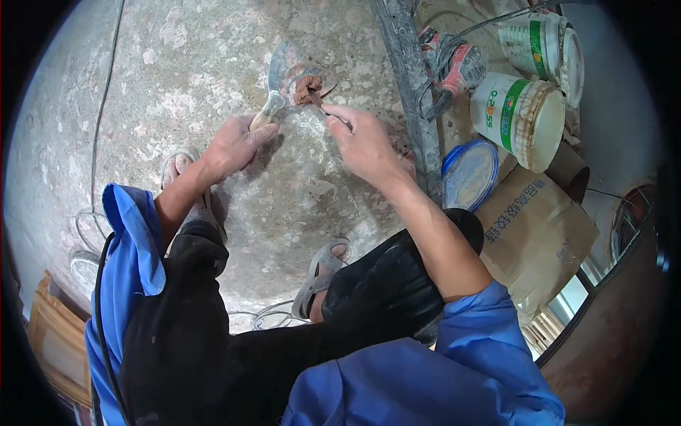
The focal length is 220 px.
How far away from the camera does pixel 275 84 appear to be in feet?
0.911

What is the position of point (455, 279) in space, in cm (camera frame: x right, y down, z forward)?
(15.3, 8.4, 25.2)

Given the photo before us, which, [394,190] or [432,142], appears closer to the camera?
[394,190]

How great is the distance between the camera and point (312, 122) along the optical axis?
36.6cm

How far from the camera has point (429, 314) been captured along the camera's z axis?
1.031ft

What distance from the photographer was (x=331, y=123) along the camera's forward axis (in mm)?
286

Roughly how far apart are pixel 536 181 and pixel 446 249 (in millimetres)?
665

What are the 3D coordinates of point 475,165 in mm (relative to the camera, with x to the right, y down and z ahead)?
(406, -150, 554)

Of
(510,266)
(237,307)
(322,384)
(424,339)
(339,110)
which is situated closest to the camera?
(322,384)

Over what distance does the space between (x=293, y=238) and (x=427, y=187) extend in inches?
12.78

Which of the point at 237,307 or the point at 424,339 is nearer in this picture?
the point at 424,339

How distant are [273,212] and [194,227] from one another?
178mm

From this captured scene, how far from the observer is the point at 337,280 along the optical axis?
1.600ft

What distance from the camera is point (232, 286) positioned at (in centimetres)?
56.6

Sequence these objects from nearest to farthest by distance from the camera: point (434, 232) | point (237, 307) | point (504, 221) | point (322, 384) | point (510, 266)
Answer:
point (322, 384) < point (434, 232) < point (510, 266) < point (504, 221) < point (237, 307)

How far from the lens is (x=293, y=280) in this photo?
0.622 meters

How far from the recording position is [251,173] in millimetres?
385

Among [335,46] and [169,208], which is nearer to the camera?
[169,208]

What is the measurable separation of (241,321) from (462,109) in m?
0.995

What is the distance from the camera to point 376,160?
0.250m

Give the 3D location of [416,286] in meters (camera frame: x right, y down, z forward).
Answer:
(0.125, 0.117, 0.331)

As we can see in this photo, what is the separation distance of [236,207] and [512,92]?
65.4 cm

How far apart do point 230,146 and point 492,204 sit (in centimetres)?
78.2
